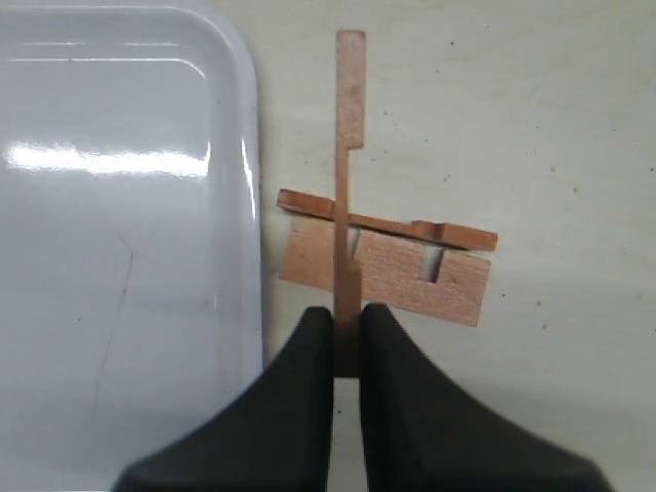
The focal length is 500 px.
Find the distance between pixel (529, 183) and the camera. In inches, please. It's about 7.7 in away.
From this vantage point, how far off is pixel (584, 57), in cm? Close to 19.8 cm.
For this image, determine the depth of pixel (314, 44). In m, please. Pixel (314, 44) sits about 0.194 m away.
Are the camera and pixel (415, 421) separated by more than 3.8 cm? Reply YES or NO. YES
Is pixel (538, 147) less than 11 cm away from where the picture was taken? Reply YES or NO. NO
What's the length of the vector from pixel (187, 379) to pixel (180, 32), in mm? It comes to 128 mm.
